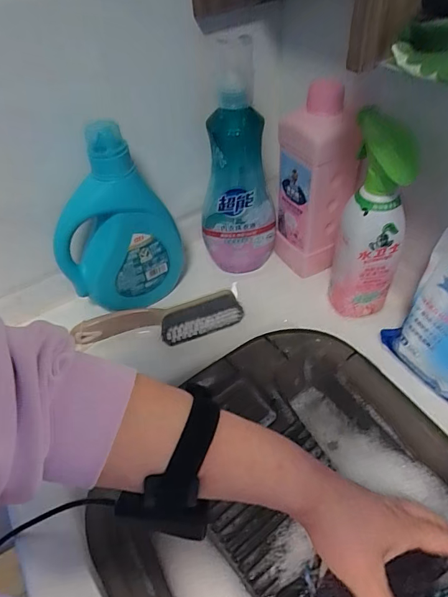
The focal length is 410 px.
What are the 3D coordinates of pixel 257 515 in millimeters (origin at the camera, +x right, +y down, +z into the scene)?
(32, 211, 402)

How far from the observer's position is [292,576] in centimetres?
38.6

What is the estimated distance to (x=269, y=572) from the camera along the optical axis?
38.8 cm

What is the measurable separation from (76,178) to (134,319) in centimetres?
18.3

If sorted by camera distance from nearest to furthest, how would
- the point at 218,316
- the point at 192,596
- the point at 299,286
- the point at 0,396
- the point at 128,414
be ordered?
the point at 0,396, the point at 128,414, the point at 192,596, the point at 218,316, the point at 299,286

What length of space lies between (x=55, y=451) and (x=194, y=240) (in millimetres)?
459

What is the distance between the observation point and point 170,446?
26.5 centimetres

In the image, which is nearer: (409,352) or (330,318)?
(409,352)

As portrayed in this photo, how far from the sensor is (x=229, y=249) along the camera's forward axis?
0.585 meters

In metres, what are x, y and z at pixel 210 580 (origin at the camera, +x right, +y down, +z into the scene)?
(-0.013, 0.274, 0.402)

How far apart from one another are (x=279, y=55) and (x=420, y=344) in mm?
421

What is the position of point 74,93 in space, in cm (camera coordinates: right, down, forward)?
(-21.1, -28.9, 58.4)

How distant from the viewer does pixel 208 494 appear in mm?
283

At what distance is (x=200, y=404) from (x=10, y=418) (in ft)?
0.419

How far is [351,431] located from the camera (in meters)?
0.482

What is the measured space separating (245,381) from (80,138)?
1.042ft

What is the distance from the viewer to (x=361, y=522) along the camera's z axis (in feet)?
0.926

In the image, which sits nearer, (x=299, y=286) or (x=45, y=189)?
(x=45, y=189)

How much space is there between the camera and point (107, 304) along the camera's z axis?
1.774ft

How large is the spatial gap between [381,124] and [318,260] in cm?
20.8

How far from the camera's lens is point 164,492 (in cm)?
27.8

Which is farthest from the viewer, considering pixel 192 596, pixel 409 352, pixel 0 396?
pixel 409 352

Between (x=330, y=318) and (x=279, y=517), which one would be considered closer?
(x=279, y=517)
